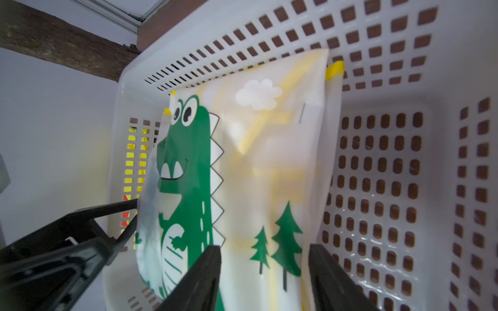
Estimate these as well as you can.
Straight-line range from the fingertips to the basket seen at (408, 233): 0.108 metres.
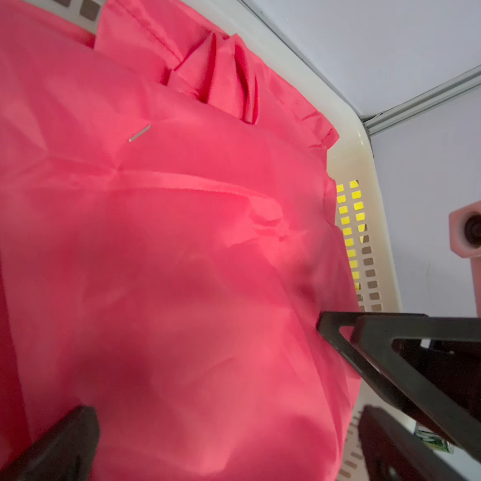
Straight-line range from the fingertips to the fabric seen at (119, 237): 0.067 metres.
